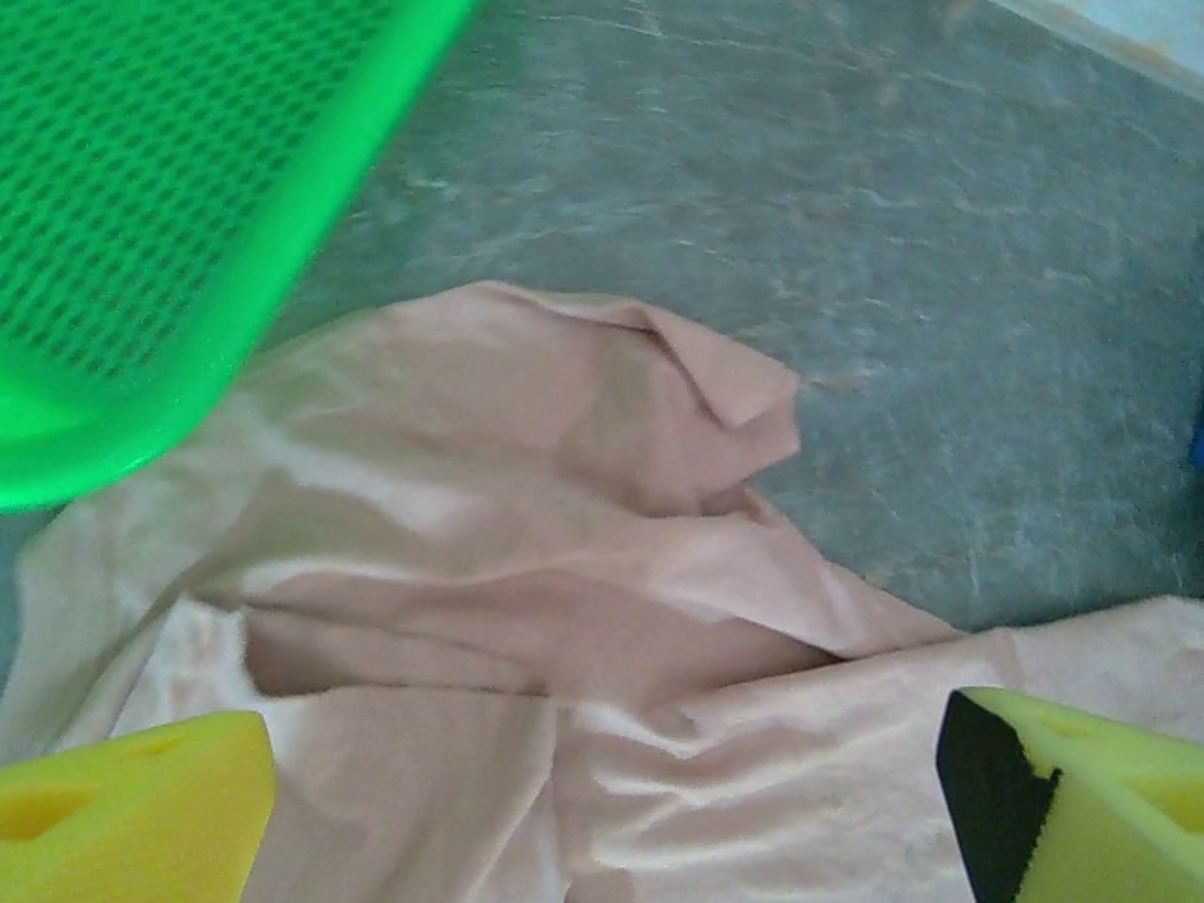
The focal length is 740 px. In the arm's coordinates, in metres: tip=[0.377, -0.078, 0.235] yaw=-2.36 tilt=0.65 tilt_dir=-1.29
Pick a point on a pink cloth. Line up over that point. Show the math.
Pink cloth: at (465, 540)
Spot straight below the gripper: (423, 595)
Gap right in the image: about 0.016 m
Gap up in the image: about 0.022 m
Image right, in the arm's axes = (cos(yaw), sin(yaw)) = (cos(-2.36), sin(-2.36)) = (-0.710, -0.704)
Image up, in the arm's axes = (-sin(yaw), cos(yaw)) = (0.704, -0.710)
Move = gap right * image right + gap up * image up = 0.016 * (-0.710, -0.704) + 0.022 * (0.704, -0.710) = (0.004, -0.027) m
Target = tip + move = (0.377, -0.078) + (0.004, -0.027) = (0.381, -0.105) m
Distance to move = sqrt(0.004^2 + (-0.027)^2) = 0.027 m
Lined up before moving (within 0.02 m)? 0.027 >= 0.02, so no
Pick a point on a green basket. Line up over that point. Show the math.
Green basket: at (190, 140)
Spot straight below the gripper: (423, 595)
Gap right in the image: about -0.093 m
Gap up in the image: about 0.179 m
Image right, in the arm's axes = (cos(yaw), sin(yaw)) = (cos(-2.36), sin(-2.36)) = (-0.710, -0.704)
Image up, in the arm's axes = (-sin(yaw), cos(yaw)) = (0.704, -0.710)
Move = gap right * image right + gap up * image up = -0.093 * (-0.710, -0.704) + 0.179 * (0.704, -0.710) = (0.192, -0.062) m
Target = tip + move = (0.377, -0.078) + (0.192, -0.062) = (0.569, -0.140) m
Distance to move = sqrt(0.192^2 + (-0.062)^2) = 0.202 m
Lined up before moving (within 0.02 m)? 0.202 >= 0.02, so no
